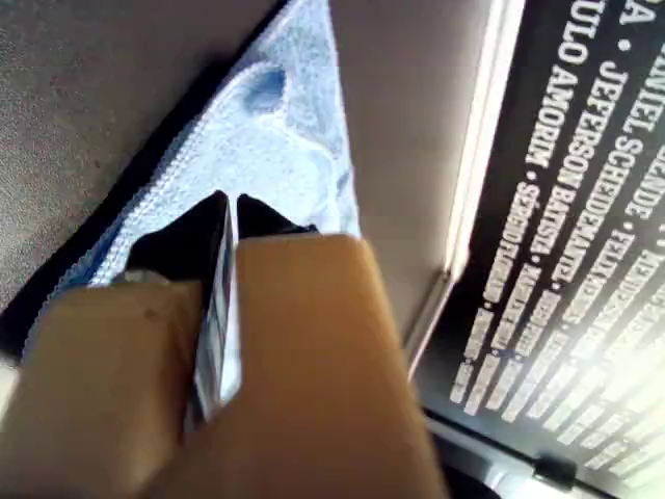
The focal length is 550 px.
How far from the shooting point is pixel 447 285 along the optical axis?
79.5 centimetres

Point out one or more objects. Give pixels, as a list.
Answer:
- cloth (281, 134)
